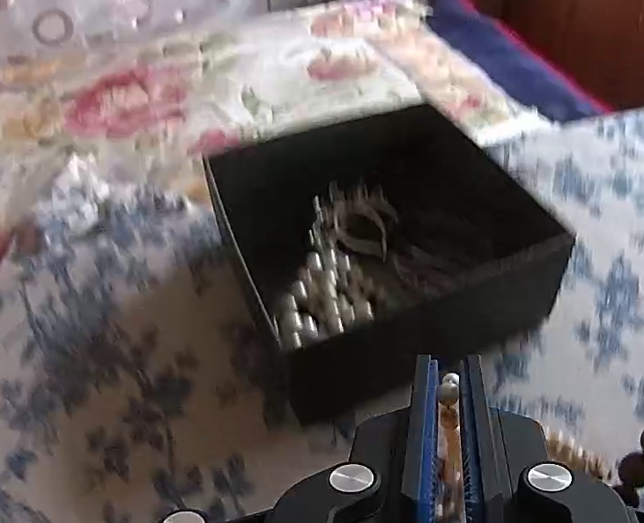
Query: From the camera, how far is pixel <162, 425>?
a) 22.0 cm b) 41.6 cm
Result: a)
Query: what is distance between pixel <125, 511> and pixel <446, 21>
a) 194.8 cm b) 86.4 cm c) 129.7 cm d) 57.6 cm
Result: c)
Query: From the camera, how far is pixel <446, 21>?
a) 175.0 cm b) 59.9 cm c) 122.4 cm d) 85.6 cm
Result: c)
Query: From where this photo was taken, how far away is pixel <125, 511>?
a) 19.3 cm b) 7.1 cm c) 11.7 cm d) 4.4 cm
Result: a)
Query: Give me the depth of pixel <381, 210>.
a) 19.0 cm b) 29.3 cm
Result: b)
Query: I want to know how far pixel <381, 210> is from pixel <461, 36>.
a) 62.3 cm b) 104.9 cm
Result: b)
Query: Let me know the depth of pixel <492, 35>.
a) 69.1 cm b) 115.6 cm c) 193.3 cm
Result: b)
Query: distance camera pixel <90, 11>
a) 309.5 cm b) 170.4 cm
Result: b)
